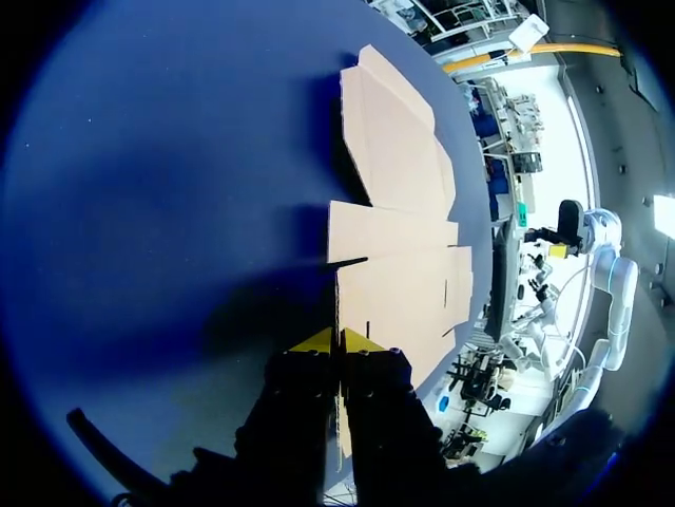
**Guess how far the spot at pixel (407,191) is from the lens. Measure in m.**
approx. 0.210 m

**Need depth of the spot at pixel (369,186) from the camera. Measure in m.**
approx. 0.169 m

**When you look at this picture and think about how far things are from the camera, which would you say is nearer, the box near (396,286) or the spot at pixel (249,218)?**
the spot at pixel (249,218)

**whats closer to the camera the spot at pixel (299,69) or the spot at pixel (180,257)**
the spot at pixel (180,257)

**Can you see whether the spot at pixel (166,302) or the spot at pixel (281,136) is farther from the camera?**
the spot at pixel (281,136)

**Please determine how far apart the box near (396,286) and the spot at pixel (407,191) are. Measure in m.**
approx. 0.094 m

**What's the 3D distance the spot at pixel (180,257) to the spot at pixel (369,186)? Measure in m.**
approx. 0.140 m

